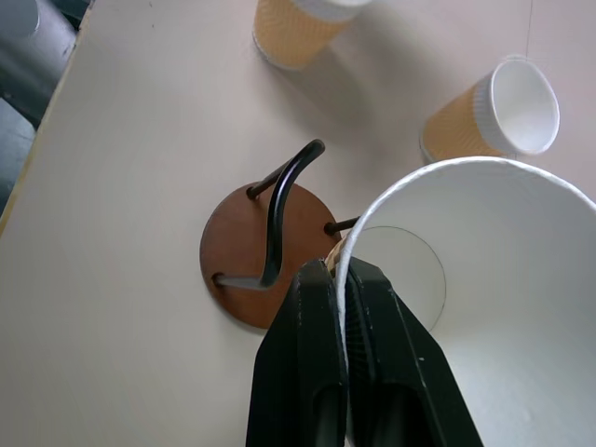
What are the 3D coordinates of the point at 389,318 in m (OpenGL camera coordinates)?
(0.017, -0.017, -0.066)

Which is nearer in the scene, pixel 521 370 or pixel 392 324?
pixel 392 324

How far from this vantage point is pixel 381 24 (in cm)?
33.5

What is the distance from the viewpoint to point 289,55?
274mm

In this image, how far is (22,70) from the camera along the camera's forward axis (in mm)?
369

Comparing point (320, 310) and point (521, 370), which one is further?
point (521, 370)

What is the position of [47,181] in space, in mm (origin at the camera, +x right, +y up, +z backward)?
(-148, 27, -219)

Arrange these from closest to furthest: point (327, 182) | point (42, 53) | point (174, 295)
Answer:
point (174, 295), point (327, 182), point (42, 53)

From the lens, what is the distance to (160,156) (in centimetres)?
24.5

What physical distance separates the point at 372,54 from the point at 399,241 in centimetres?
25.1

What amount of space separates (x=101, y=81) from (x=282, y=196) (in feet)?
0.57

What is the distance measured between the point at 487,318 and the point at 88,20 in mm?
284

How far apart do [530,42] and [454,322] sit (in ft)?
1.44

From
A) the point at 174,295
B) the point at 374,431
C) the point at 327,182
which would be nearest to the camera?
the point at 374,431

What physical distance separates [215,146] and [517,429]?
22.9 cm

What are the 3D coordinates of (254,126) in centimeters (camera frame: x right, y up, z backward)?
(-2.9, 7.5, -27.6)

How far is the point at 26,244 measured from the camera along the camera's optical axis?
21.1 centimetres

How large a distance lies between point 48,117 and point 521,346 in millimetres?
270

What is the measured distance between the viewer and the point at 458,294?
0.14 metres

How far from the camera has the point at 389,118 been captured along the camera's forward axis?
1.081ft

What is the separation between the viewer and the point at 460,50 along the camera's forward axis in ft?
1.23

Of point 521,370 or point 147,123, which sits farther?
point 147,123

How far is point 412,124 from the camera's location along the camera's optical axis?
33.9 centimetres
